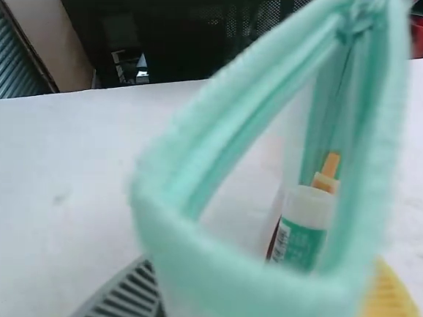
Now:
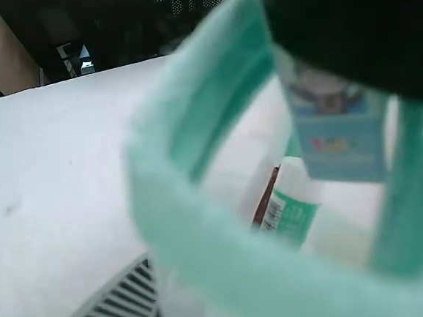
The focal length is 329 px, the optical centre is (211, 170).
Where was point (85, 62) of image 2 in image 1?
[141, 71]
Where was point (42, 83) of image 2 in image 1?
[93, 82]
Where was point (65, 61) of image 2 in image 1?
[117, 66]
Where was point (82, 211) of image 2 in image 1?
[123, 210]
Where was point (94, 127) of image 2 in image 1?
[143, 133]
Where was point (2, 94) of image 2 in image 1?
[57, 88]
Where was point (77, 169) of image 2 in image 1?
[123, 170]
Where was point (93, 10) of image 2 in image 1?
[158, 25]
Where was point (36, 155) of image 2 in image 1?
[87, 151]
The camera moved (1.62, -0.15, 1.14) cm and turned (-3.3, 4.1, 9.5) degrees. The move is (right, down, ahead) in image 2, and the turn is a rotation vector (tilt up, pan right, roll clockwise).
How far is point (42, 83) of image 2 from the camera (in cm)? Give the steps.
In image 1: (93, 82)
Lens distortion: small
Without the rotation = (93, 82) rotated by (3.3, -4.1, -9.5) degrees = (48, 82)
Disparity in x = 48 - 42 = 6 px, too small to triangulate
Depth ≈ 121.0 cm
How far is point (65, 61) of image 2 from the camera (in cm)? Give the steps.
In image 1: (117, 66)
Lens distortion: small
Without the rotation = (117, 66) rotated by (3.3, -4.1, -9.5) degrees = (71, 62)
Disparity in x = 71 - 65 = 6 px, too small to triangulate
Depth ≈ 130.8 cm
